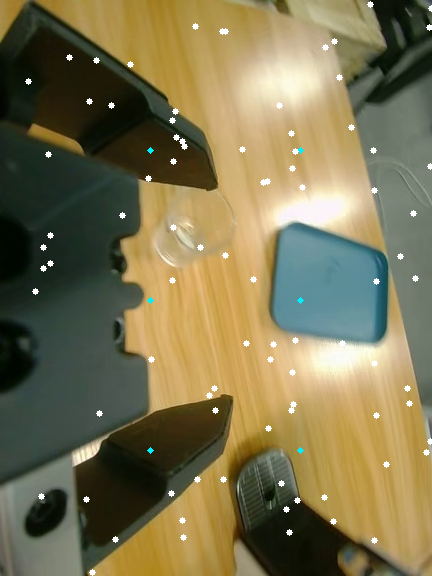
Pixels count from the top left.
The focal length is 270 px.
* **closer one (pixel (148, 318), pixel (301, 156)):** pixel (148, 318)
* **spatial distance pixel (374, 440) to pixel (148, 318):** 42.9 cm
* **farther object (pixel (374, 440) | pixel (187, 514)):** pixel (374, 440)
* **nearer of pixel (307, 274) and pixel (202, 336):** pixel (202, 336)
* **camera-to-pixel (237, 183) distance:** 39.0 cm
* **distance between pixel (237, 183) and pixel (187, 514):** 43.5 cm
